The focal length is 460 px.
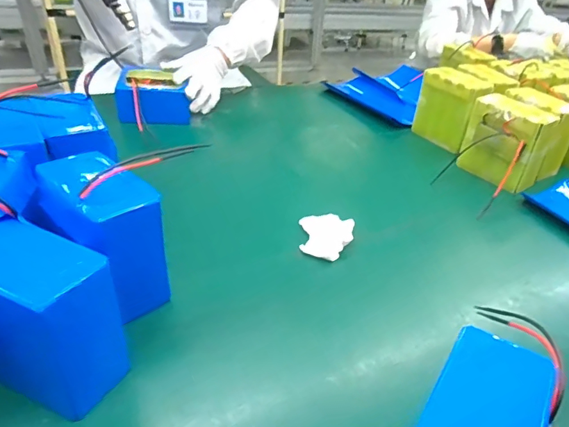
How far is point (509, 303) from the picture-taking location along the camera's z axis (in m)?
0.585

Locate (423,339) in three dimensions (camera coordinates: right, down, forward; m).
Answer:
(0.164, 0.149, 0.519)

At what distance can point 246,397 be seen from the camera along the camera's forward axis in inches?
18.16

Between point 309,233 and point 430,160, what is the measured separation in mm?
417

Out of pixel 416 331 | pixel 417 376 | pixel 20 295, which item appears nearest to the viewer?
pixel 20 295

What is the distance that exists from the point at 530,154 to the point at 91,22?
1052mm

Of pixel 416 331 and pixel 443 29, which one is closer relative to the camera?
pixel 416 331

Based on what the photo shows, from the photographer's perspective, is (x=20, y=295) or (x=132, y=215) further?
(x=132, y=215)

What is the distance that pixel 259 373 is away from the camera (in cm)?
48.8

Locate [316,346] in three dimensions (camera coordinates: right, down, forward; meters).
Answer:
(0.038, 0.155, 0.521)

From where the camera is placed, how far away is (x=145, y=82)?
962mm

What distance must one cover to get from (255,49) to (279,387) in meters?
0.856

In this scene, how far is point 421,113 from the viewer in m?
1.020

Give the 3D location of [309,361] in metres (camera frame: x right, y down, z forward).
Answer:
(0.030, 0.167, 0.505)

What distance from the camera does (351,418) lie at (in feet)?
1.441

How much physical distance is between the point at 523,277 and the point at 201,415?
1.592ft

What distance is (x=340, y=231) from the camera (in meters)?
0.668

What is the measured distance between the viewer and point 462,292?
60.4 cm

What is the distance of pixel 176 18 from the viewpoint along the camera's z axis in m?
1.175

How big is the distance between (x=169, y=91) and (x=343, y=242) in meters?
0.520

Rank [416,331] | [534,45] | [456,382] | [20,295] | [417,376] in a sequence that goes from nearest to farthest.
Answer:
[456,382] → [20,295] → [417,376] → [416,331] → [534,45]

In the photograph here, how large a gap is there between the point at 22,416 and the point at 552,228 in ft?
2.522

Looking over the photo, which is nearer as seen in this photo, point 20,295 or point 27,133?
point 20,295
